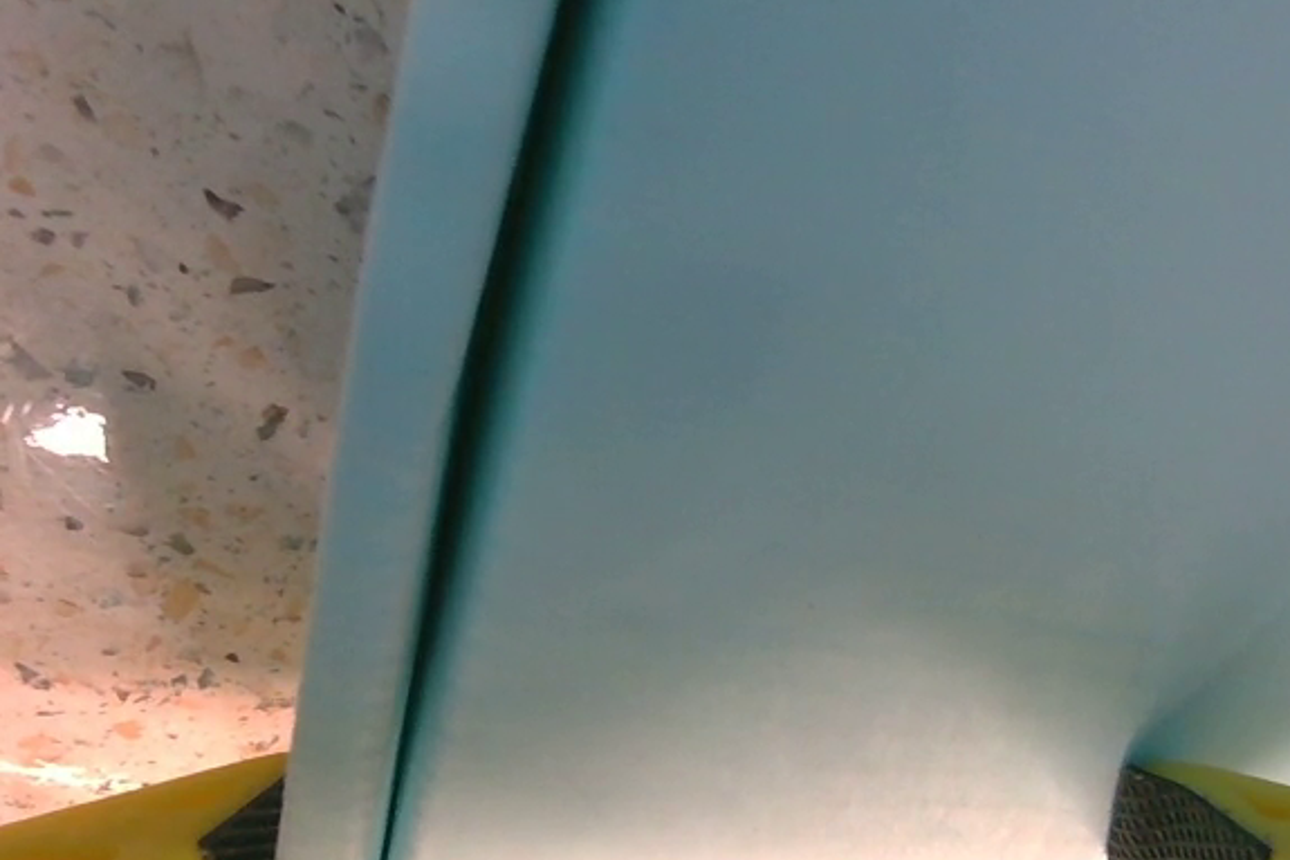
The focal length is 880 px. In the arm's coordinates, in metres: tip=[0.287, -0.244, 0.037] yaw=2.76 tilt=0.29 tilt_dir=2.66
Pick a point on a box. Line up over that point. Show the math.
Box: pixel (898, 391)
Going straight down, the gripper lands at: (729, 800)
Gap right in the picture ≈ 0.016 m
Gap up in the picture ≈ 0.044 m
Picture right, in the arm's axes = (cos(yaw), sin(yaw)) = (cos(2.76), sin(2.76)) = (-0.928, 0.372)
Picture up, in the arm's axes = (-sin(yaw), cos(yaw)) = (-0.372, -0.928)
Move = gap right × picture right + gap up × picture up = 0.016 × (-0.928, 0.372) + 0.044 × (-0.372, -0.928) = (-0.031, -0.035) m
New position = tip + move = (0.287, -0.244) + (-0.031, -0.035) = (0.256, -0.279) m
Length of the move = √((-0.031)² + (-0.035)²) = 0.047 m
Lined up already (within 0.02 m)? 0.047 ≥ 0.02, so no
